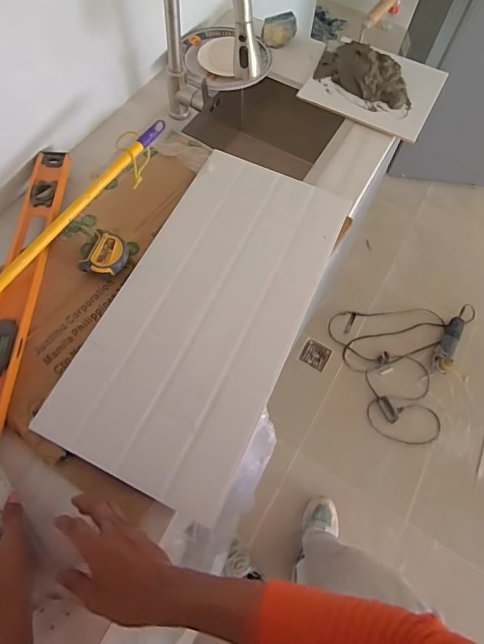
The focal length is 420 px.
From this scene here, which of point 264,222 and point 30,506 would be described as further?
point 264,222

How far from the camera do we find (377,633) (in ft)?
1.32

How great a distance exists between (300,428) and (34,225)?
4.056ft

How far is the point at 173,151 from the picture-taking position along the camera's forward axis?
0.85 meters

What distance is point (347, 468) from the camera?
64.29 inches

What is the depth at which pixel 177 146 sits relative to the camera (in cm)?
85.7

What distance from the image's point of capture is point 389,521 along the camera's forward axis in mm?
1563

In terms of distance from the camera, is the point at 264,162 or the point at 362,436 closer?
the point at 264,162

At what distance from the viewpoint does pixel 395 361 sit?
5.801 feet

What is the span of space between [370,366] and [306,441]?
0.40m

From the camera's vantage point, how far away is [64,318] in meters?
0.71

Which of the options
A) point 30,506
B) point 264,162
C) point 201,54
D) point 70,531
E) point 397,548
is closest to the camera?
point 70,531

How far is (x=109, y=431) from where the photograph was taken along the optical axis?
64.0 cm

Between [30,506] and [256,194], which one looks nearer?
[30,506]

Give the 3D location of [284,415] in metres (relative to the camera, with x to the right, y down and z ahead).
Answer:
(0.166, 0.349, 1.685)

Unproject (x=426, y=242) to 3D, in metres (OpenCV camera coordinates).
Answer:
(0.897, -0.394, 2.005)

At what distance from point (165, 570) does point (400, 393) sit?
1435 millimetres

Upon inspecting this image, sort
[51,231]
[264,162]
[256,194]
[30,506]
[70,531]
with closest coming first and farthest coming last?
[70,531]
[30,506]
[51,231]
[256,194]
[264,162]

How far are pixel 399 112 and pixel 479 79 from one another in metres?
1.17

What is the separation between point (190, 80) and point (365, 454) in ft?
4.61

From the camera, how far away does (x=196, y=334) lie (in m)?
0.70

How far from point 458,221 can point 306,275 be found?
173.1 centimetres

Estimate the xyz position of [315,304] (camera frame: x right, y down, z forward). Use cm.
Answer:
(30.8, -8.1, 176.6)
